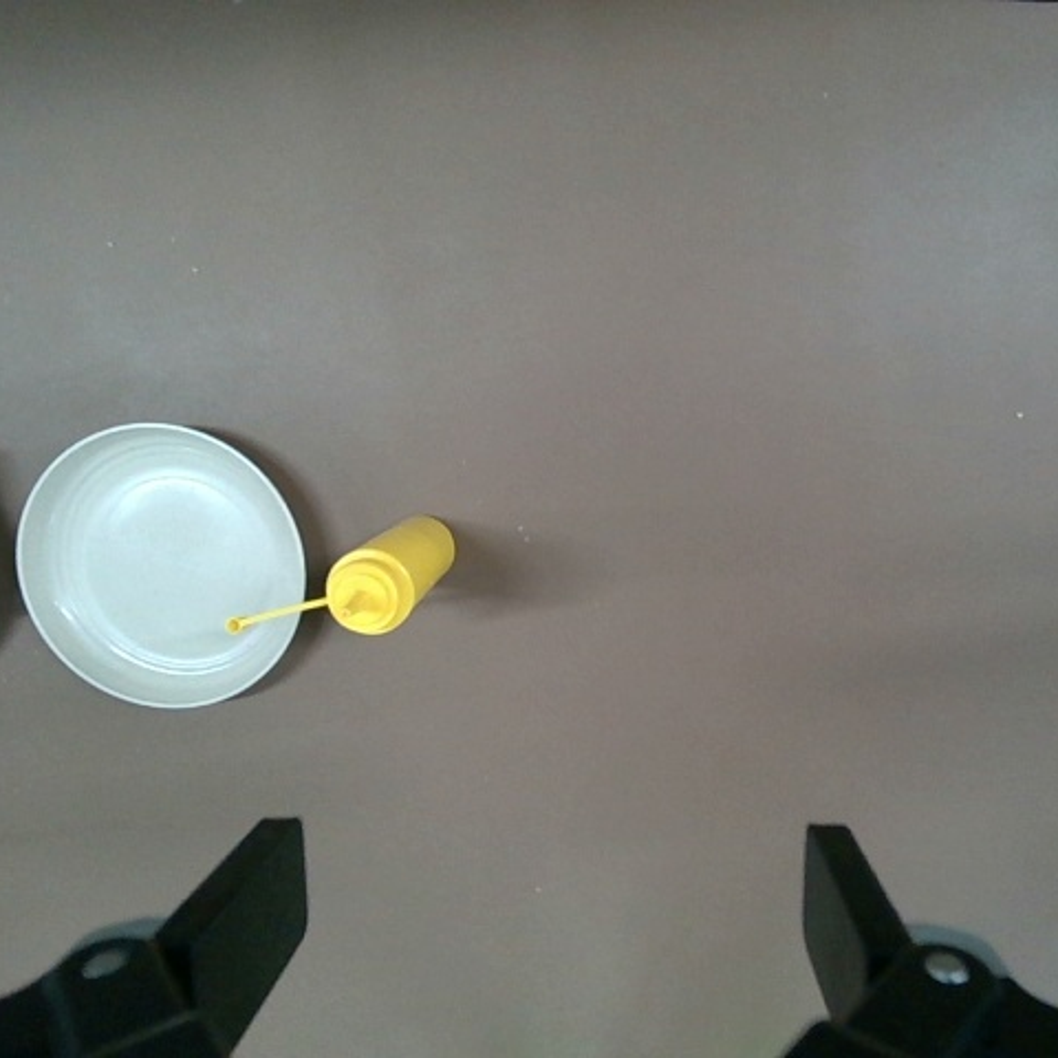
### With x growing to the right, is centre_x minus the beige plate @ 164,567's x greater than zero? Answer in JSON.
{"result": "yes"}

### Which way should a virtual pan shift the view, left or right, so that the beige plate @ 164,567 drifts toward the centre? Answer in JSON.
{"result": "left"}

